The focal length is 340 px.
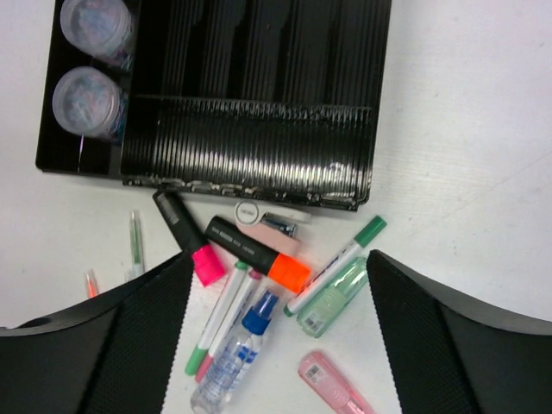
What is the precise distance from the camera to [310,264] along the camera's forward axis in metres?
0.312

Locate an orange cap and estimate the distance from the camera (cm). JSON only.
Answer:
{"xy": [290, 272], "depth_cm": 30.1}

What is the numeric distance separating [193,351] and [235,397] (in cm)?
6.0

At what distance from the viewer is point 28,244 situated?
0.370 meters

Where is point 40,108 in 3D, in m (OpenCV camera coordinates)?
(-0.268, -0.115, 0.370)

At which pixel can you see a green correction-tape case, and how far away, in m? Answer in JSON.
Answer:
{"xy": [332, 297], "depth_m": 0.297}

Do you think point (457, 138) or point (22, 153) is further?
point (22, 153)

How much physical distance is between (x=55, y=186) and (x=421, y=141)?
376mm

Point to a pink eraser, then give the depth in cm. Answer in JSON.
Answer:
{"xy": [332, 379], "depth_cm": 29.6}

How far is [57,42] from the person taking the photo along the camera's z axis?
0.312 meters

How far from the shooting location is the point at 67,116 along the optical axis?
304 mm

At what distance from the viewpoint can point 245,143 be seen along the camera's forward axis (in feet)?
1.036

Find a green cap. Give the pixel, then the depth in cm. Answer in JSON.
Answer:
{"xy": [371, 230], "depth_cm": 29.6}

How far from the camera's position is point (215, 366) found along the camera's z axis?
31.4 centimetres

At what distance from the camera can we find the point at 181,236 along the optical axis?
32.1 centimetres

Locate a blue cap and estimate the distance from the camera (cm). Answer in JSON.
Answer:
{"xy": [256, 321], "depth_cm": 29.6}

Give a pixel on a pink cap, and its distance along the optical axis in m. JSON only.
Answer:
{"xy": [208, 266], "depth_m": 0.315}

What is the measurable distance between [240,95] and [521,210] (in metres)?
0.264

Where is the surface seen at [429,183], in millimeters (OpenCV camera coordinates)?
(128, -25, 294)

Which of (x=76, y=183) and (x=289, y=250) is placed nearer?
(x=289, y=250)

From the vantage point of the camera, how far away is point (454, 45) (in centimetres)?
29.1

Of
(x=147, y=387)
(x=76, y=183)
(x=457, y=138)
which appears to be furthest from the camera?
(x=76, y=183)
